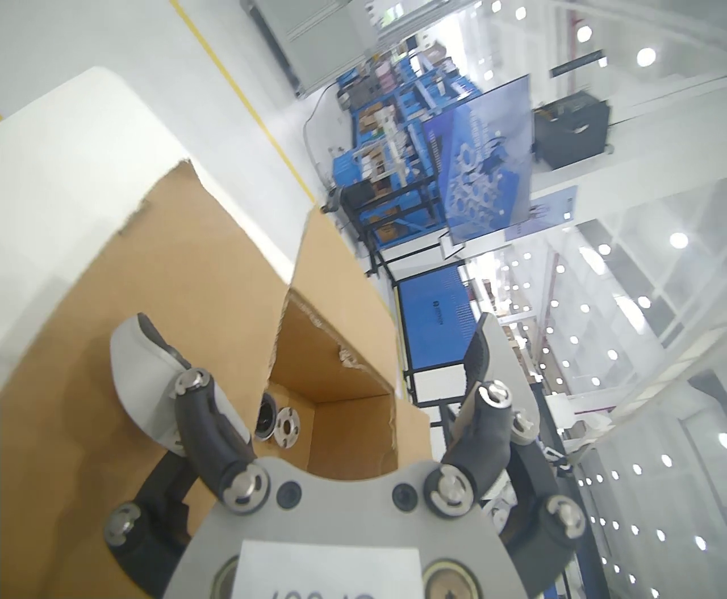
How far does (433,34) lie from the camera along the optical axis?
476.5cm

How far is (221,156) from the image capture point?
4.542 ft

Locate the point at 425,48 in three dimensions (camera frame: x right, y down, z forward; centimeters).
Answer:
(148.5, -488.5, 490.2)

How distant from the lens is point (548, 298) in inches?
200.98

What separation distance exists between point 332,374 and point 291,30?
3.152 meters

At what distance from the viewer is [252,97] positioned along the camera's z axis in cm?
182.5

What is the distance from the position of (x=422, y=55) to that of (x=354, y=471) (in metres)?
6.828

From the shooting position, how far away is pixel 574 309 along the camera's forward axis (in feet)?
14.957

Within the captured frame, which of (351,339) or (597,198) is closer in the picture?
(351,339)

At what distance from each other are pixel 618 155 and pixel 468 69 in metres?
3.913

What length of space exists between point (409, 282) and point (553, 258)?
9.266ft

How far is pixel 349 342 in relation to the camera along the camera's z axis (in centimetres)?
33.2

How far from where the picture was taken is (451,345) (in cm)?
344.3

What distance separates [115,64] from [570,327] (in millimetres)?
6391

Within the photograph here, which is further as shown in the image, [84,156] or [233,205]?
[233,205]

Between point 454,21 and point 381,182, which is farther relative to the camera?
point 454,21

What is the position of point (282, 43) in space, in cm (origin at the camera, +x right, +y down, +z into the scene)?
(-58.5, -235.0, 231.5)

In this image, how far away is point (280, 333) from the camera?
12.78 inches

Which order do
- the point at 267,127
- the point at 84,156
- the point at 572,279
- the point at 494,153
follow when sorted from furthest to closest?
the point at 572,279, the point at 494,153, the point at 267,127, the point at 84,156

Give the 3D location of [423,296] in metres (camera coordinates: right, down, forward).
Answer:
(1.104, -0.102, 3.917)

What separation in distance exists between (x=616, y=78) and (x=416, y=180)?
3.891 metres

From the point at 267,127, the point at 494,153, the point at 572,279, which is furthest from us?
the point at 572,279

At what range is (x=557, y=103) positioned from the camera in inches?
106.18
